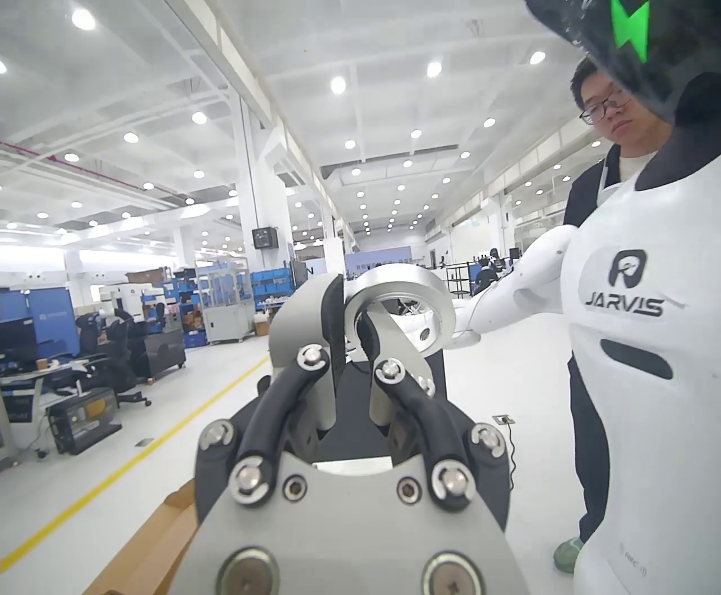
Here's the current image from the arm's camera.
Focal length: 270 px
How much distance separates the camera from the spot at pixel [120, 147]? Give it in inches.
220.8 in.
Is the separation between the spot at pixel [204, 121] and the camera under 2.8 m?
nope
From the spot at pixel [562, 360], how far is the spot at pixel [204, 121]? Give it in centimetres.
Around 719.3 cm.
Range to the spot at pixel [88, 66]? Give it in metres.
3.809 m from the camera.
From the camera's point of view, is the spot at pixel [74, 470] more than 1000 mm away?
yep
